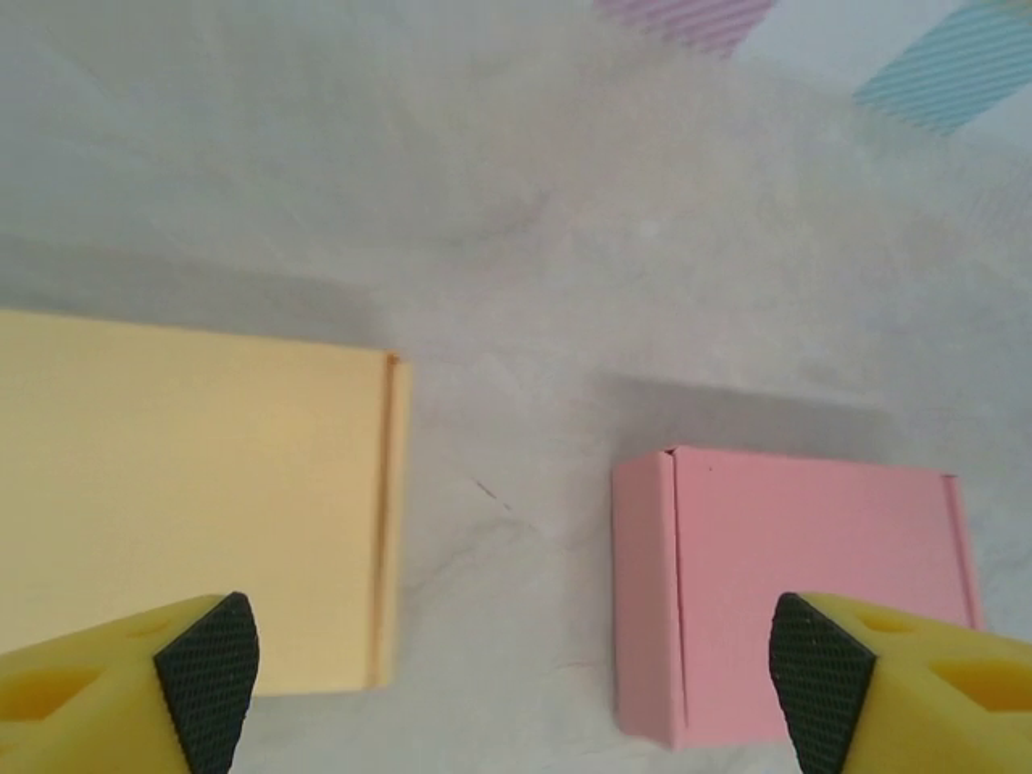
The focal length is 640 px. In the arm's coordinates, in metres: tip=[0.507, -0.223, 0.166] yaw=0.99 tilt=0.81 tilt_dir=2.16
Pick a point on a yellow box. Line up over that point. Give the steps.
Yellow box: pixel (179, 502)
Where the gripper would land: (375, 597)
Error right in the picture: about -0.056 m
Error up in the picture: about 0.027 m
Picture right, in the arm's axes = (cos(yaw), sin(yaw)) = (cos(0.99), sin(0.99)) = (0.549, 0.836)
Picture up, in the arm's axes = (-sin(yaw), cos(yaw)) = (-0.836, 0.549)
Move = error right * picture right + error up * picture up = -0.056 * (0.549, 0.836) + 0.027 * (-0.836, 0.549) = (-0.053, -0.032) m
New position = tip + move = (0.507, -0.223) + (-0.053, -0.032) = (0.454, -0.255) m
Distance to move = sqrt((-0.053)^2 + (-0.032)^2) = 0.062 m
Already lined up (within 0.02 m)? 0.062 >= 0.02, so no
